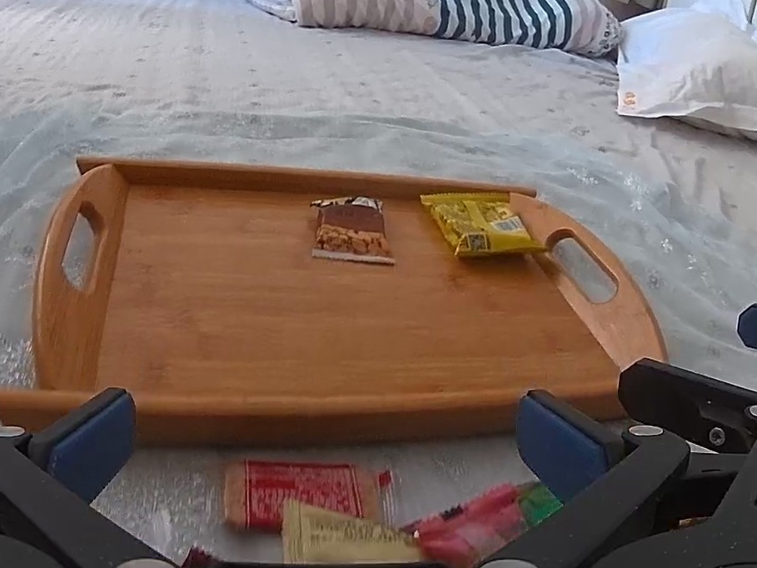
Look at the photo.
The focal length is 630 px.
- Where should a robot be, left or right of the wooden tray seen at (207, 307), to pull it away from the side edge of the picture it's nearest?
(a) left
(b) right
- b
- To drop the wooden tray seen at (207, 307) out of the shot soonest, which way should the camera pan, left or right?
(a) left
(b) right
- b
